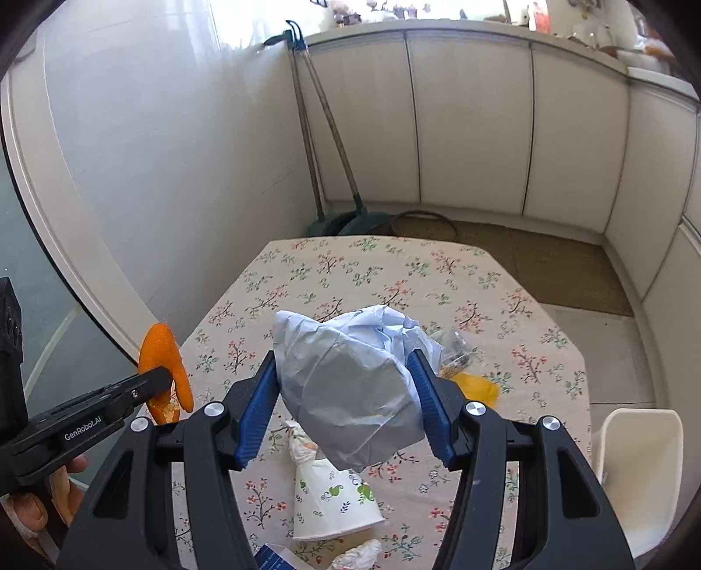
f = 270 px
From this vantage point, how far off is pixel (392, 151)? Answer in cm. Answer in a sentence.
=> Along the camera's viewing axis, pixel (392, 151) is 85.2cm out.
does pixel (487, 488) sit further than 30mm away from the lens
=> Yes.
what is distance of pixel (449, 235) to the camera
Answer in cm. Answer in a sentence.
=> The camera is separated from pixel (449, 235) by 92.3cm.
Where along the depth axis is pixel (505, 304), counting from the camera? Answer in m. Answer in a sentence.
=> Seen from the camera, pixel (505, 304) lies at a depth of 0.356m.
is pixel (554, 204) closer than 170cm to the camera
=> Yes.
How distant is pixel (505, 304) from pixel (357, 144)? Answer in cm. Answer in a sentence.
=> From pixel (357, 144) to pixel (505, 304) it is 77.8cm.
